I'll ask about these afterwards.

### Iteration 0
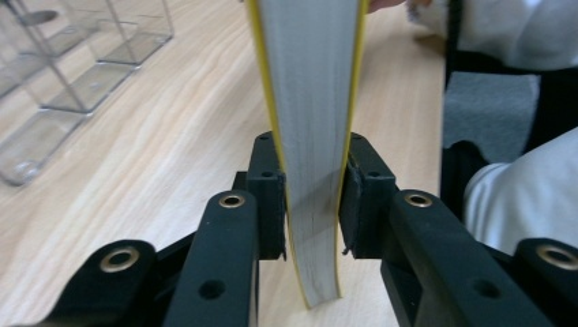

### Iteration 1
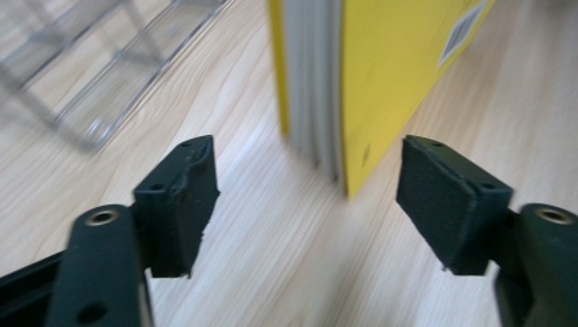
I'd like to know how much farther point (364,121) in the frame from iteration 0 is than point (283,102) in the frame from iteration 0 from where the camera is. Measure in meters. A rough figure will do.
0.18
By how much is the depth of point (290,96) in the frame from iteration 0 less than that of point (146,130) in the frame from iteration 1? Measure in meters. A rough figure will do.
0.12
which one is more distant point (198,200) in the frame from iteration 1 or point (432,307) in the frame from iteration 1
point (432,307) in the frame from iteration 1
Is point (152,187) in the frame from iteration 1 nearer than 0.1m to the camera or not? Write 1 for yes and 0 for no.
1
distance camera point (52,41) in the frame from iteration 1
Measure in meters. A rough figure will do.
0.25
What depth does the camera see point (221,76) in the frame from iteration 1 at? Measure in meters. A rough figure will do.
0.21
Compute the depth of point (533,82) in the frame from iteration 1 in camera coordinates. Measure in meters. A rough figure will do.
0.19
